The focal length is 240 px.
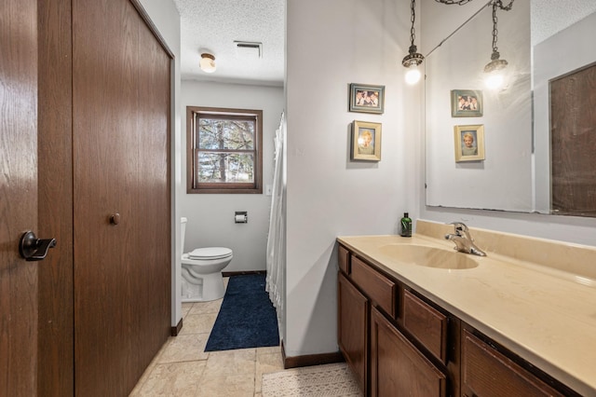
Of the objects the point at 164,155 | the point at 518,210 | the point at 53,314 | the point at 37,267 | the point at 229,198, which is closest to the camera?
the point at 37,267

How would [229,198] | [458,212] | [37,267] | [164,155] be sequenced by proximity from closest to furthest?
[37,267] < [458,212] < [164,155] < [229,198]

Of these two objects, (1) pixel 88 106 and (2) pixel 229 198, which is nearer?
(1) pixel 88 106

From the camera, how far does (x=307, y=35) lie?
1512 millimetres

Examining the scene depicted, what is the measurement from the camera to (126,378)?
1.25 metres

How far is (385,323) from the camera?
0.96m

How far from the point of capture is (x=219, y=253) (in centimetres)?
245

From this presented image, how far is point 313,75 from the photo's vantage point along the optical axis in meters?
1.52

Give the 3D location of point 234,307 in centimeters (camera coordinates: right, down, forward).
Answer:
(-61, 103, 228)

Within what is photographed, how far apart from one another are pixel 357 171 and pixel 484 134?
2.24ft

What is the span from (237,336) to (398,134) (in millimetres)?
1878

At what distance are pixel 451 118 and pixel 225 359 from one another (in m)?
2.06

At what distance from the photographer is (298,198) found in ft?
4.97

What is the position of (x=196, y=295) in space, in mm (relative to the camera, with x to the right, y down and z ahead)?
(-1038, 991, 2438)

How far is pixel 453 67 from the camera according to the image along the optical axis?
139 centimetres

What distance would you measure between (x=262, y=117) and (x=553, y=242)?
2.89m

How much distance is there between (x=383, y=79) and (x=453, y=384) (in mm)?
1617

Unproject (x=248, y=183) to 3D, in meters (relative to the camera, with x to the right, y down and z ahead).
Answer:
(-0.66, -0.20, 3.17)

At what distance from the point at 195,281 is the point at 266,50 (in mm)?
2443

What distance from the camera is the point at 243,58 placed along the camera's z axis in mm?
2529

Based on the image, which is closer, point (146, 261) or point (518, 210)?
point (518, 210)

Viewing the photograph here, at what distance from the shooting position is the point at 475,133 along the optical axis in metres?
1.28

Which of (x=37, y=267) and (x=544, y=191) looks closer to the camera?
(x=37, y=267)
